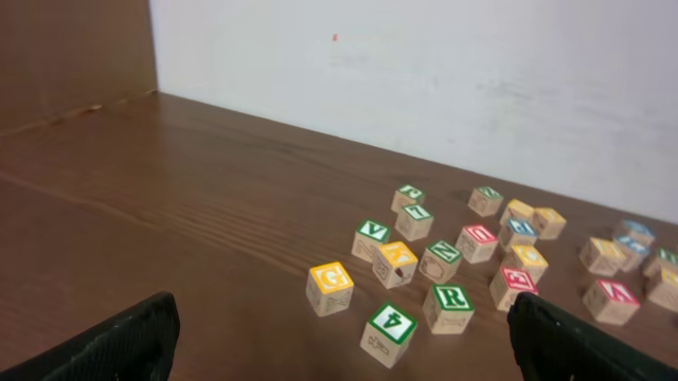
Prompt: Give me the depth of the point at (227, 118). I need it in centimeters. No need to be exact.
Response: 63 cm

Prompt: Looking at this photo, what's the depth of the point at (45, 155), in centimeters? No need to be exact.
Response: 43 cm

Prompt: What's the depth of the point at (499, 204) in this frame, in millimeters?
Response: 478 mm

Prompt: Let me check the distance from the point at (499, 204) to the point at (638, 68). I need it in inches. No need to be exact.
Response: 11 in

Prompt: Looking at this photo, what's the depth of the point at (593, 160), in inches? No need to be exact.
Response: 21 in

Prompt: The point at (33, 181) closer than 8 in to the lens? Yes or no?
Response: no

